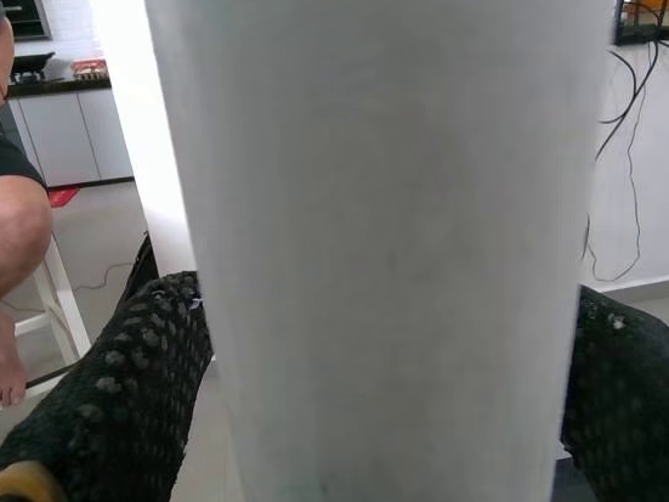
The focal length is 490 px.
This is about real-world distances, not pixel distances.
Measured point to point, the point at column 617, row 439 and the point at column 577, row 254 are 2.6 cm apart.
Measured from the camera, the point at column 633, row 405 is 6.4 cm away.
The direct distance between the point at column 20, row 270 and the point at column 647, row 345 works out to 110.4 cm.
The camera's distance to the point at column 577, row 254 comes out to 6.1 cm.
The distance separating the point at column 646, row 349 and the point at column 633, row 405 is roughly 0.8 cm.
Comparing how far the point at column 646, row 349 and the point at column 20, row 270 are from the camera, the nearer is the point at column 646, row 349.
